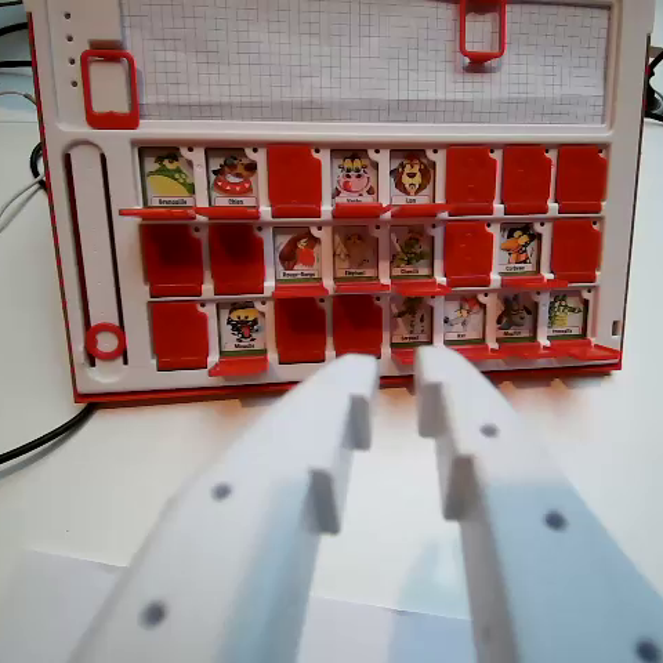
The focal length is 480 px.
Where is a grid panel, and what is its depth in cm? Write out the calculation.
Position in the image: (358, 62)
Endpoints: (135, 57), (604, 64)
Apparent span = √((604 − 135)² + (64 − 57)²) = 469 px
Actual span ≈ 23.6 cm
Depth = focal length × actual span ÷ apparent span = 480 × 23.6 ÷ 469 = 24.2 cm
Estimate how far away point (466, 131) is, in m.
0.251
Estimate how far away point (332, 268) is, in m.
0.256
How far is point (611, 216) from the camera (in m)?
0.265
